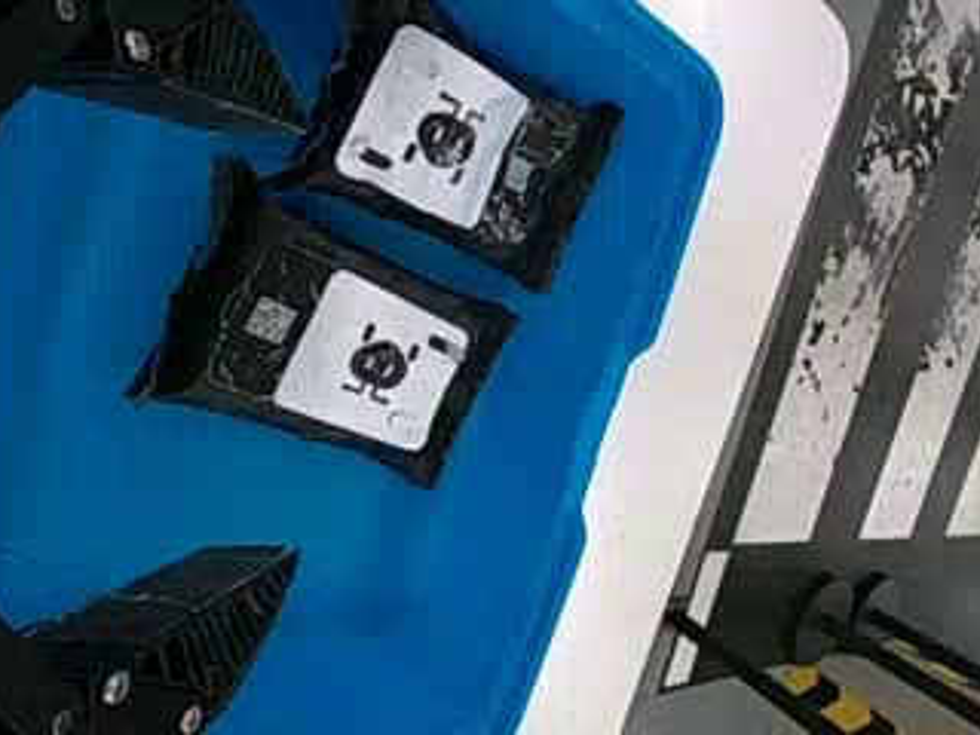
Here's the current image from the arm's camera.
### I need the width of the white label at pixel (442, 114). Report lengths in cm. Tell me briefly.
Best guess: 5.5 centimeters.

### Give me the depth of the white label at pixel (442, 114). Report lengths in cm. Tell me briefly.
Approximately 23.9 centimeters.

